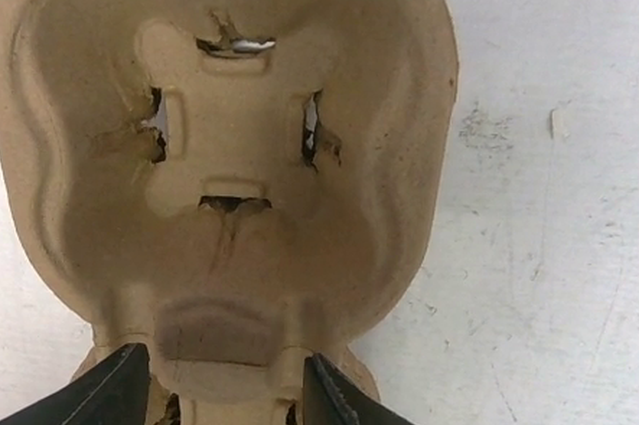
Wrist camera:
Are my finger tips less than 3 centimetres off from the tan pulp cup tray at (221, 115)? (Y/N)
N
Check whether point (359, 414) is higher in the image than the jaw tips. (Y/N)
N
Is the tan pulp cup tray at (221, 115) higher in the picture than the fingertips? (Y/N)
Y
